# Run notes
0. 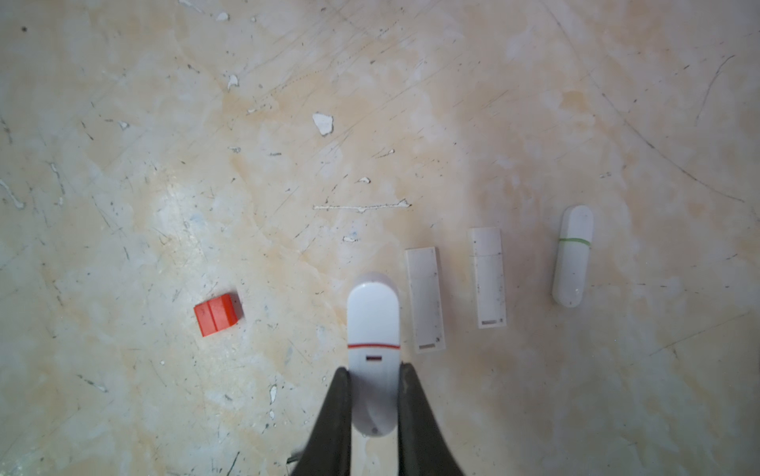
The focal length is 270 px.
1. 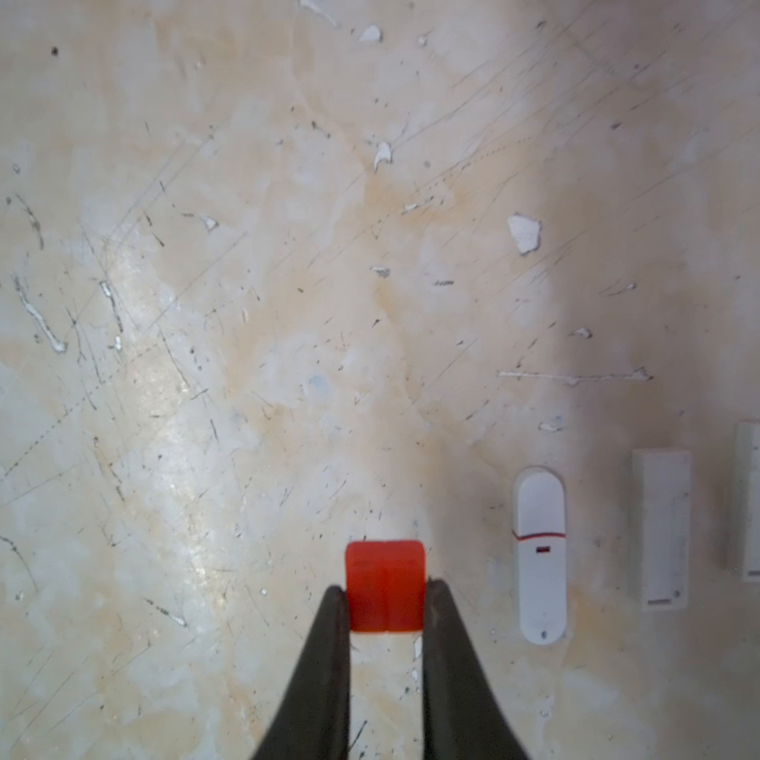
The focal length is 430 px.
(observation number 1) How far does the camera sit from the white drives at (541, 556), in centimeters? 15.3
